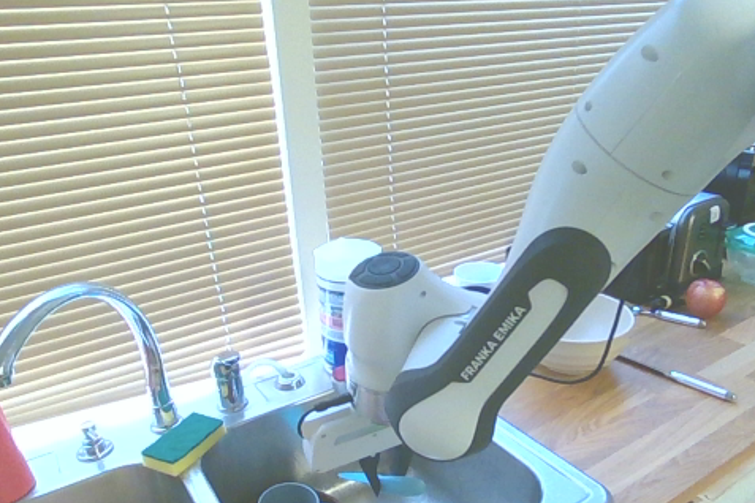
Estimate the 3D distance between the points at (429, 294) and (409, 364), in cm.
7.3
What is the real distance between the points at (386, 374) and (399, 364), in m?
0.018
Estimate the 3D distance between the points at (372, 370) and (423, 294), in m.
0.104
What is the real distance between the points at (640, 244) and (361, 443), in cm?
39.9
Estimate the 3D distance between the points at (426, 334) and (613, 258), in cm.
20.5
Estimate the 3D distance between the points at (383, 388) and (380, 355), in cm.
4.7
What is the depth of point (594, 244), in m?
0.451
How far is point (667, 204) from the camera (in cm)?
44.7
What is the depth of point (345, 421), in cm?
69.6
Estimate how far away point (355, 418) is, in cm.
70.0
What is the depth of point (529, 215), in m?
0.481
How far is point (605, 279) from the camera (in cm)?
46.3
